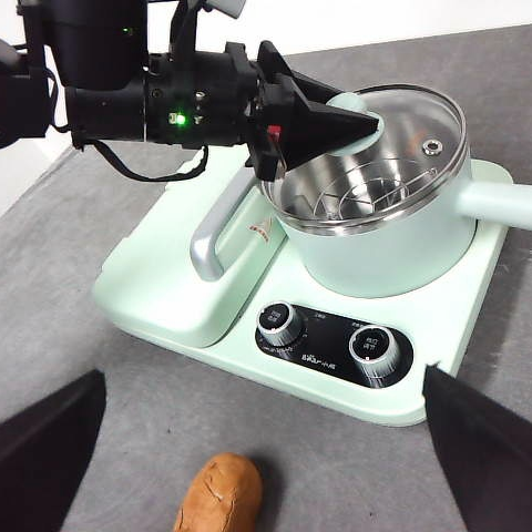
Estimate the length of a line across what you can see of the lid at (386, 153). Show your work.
Real size ≈ 14.8 cm
Opposite edges: (305, 231), (446, 97)
Apparent size = √((446 − 305)² + (231 − 97)²) = 195 px
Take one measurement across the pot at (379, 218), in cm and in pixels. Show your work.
Real size ≈ 15.2 cm
Opposite edges: (398, 84), (452, 266)
Apparent size = √((452 − 398)² + (266 − 84)²) = 190 px
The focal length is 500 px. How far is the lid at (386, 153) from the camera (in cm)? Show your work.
Depth = focal length × real size ÷ apparent size = 500 × 14.8 ÷ 195 = 37.9 cm
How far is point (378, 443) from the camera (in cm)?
38.5
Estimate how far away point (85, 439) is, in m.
0.11
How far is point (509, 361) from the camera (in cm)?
38.6
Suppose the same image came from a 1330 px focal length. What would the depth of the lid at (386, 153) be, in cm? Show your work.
Depth = focal length × real size ÷ apparent size = 1330 × 14.8 ÷ 195 = 100.9 cm
